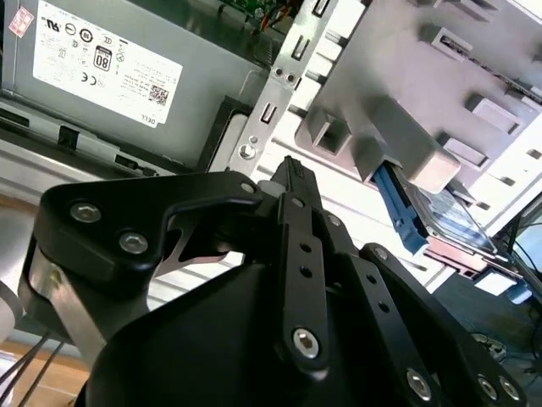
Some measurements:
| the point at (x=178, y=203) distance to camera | 0.09m |
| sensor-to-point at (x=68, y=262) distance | 0.07m |
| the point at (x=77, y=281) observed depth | 0.07m |
